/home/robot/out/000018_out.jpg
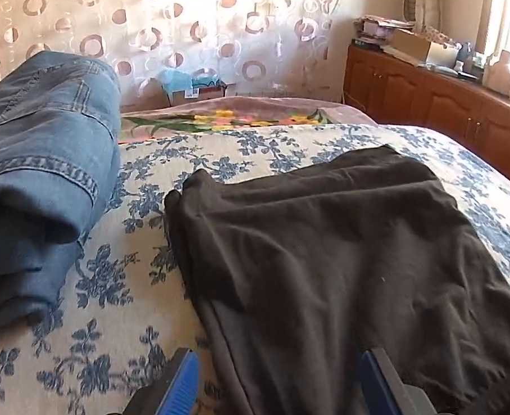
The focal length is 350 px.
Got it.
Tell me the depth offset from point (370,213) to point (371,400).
about -0.157 m
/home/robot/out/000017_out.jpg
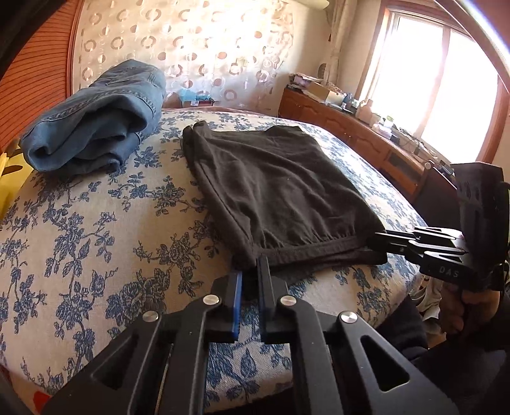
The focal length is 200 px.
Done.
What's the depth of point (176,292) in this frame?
about 0.120 m
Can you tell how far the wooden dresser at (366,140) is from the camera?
about 1.262 m
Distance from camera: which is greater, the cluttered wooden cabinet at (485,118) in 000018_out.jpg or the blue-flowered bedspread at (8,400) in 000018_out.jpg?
the cluttered wooden cabinet
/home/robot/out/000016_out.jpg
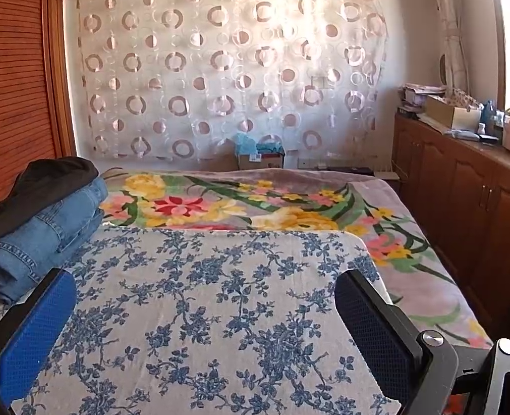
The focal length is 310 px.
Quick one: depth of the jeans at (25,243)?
about 0.333 m
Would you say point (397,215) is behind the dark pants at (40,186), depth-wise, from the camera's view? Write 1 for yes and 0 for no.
1
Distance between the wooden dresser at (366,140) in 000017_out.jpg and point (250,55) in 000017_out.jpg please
about 1.466 m
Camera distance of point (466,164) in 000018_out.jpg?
about 0.392 m
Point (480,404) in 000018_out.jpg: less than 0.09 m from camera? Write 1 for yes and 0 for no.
0
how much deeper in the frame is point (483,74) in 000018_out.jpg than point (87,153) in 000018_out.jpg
about 1.314 m
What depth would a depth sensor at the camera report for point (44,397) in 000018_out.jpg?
about 0.134 m
